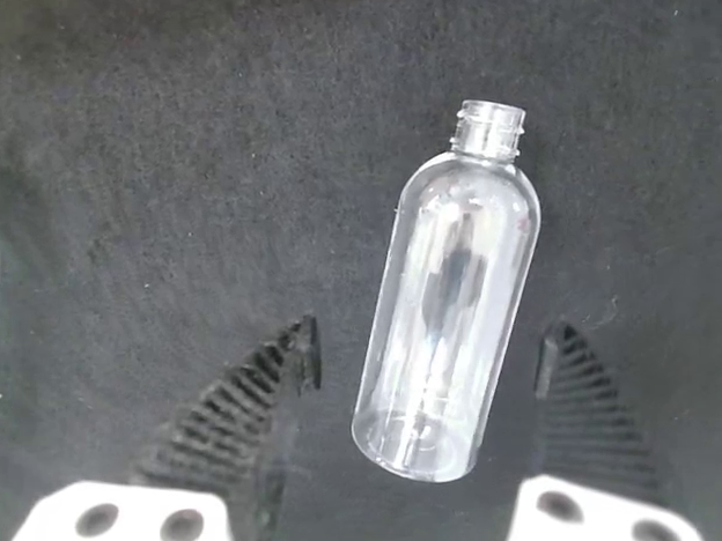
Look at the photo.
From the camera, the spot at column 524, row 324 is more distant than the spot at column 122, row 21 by three centimetres.
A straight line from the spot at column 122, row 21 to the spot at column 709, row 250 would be twenty centimetres long.
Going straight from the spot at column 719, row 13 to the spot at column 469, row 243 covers eleven centimetres.
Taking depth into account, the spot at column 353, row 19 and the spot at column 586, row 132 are eight centimetres apart.
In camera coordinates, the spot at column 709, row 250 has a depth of eighteen centimetres.
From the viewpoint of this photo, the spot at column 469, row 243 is fourteen centimetres away.
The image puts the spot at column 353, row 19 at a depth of sixteen centimetres.
